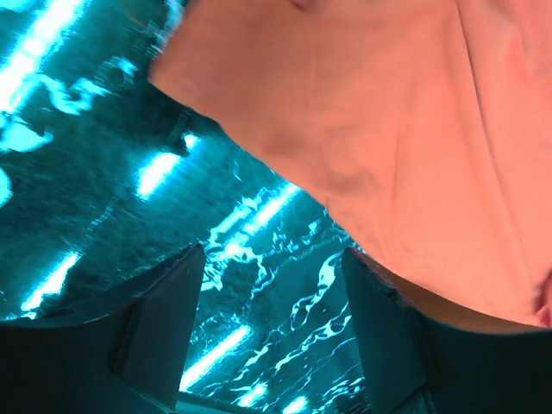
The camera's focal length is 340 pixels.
Question: Is the orange t-shirt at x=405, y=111 located on the left relative to the gripper in this image? Yes or no?
Answer: no

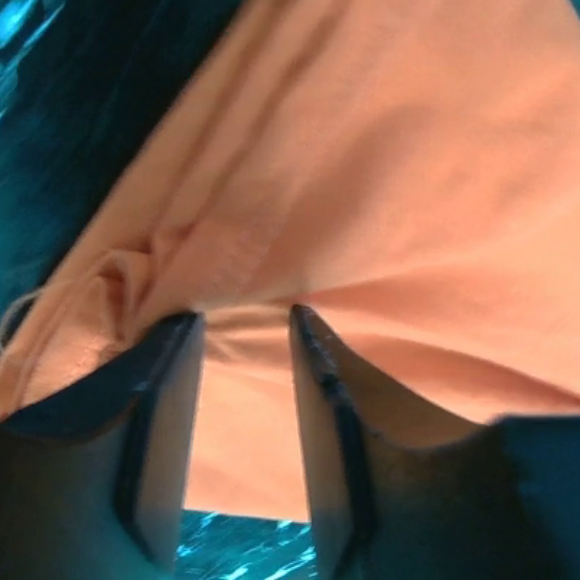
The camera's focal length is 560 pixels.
Question: Is the cloth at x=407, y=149 located on the left relative to the gripper in this image? Yes or no?
Answer: no

